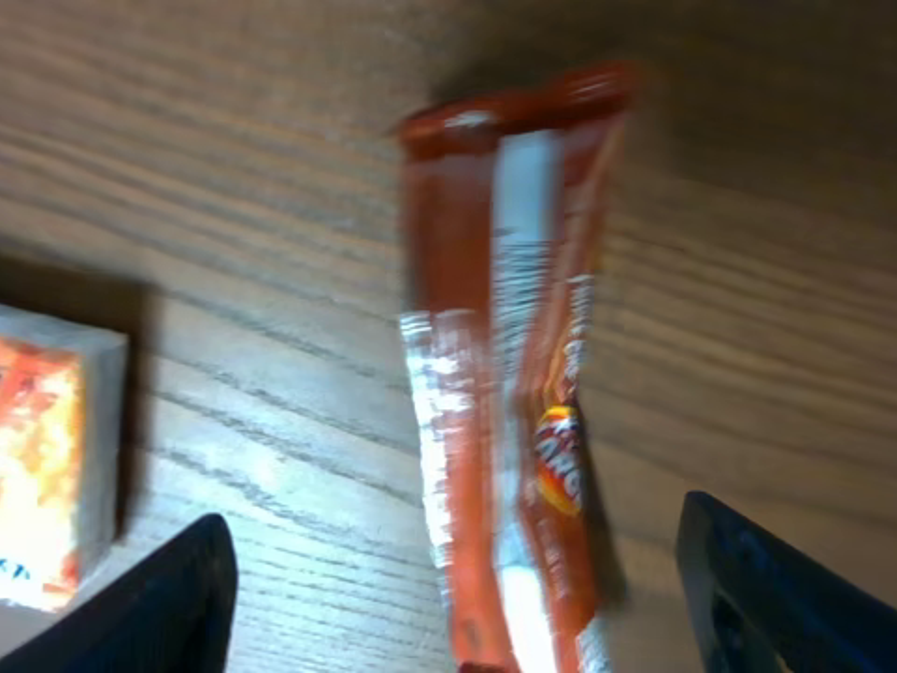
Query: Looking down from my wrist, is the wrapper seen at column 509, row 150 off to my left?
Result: nope
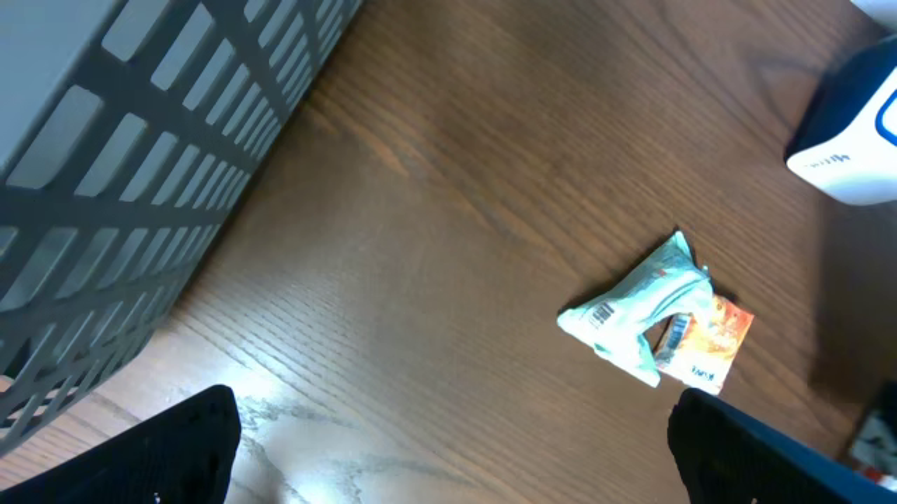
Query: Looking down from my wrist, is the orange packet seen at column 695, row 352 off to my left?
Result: nope
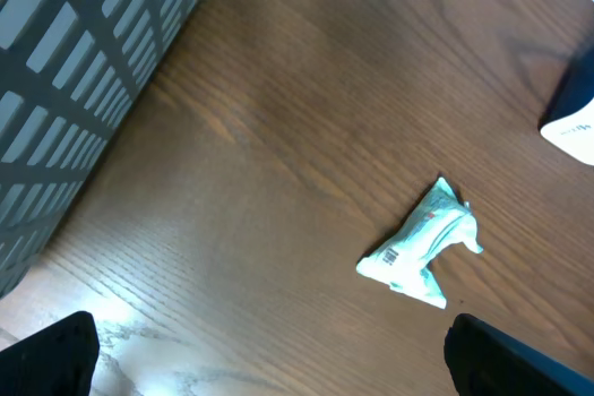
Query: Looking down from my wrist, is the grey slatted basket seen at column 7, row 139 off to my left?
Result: yep
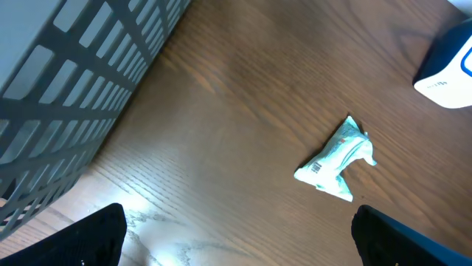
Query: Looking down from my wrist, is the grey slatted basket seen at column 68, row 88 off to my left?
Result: yep
